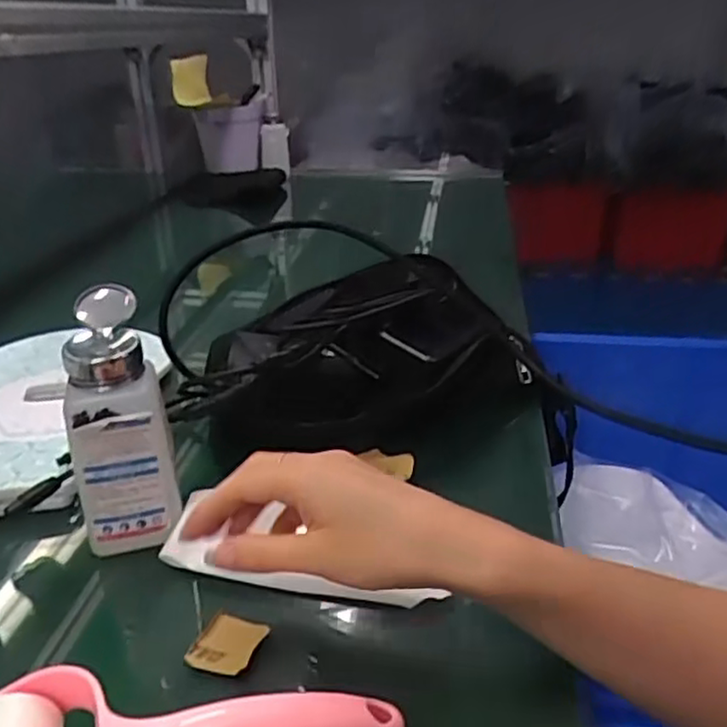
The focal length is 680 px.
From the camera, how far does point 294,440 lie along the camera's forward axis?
18.79 inches

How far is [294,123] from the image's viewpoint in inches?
83.17

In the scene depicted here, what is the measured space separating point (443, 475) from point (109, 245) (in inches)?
43.89

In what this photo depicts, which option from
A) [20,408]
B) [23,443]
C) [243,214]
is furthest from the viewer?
[243,214]

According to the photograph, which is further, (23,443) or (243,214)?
(243,214)

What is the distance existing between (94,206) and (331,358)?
3.230ft

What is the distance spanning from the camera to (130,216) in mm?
1271

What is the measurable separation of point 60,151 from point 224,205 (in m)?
0.374

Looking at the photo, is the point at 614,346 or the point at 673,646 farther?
the point at 614,346

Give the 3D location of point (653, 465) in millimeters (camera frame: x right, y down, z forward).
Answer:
(377, 132, 880)

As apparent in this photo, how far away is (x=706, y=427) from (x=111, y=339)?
0.752 metres

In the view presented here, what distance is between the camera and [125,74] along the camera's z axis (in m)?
1.282

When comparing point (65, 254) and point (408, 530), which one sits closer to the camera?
point (408, 530)

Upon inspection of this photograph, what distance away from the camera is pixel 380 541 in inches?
11.51

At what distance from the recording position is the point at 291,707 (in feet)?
0.890

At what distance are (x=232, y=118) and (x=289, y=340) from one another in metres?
0.795

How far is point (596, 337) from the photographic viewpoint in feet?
2.605

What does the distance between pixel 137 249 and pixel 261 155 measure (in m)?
0.340

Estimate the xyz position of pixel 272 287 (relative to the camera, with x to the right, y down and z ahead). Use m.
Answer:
(-0.201, -0.169, 1.500)

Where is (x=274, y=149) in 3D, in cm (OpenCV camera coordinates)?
(-17.4, -41.8, 132.0)

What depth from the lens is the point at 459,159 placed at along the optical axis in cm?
275.7

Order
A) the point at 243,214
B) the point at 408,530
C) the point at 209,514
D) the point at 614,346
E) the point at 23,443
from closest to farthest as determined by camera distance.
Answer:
the point at 408,530 → the point at 209,514 → the point at 23,443 → the point at 614,346 → the point at 243,214

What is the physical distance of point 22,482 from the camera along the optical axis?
43.0 cm
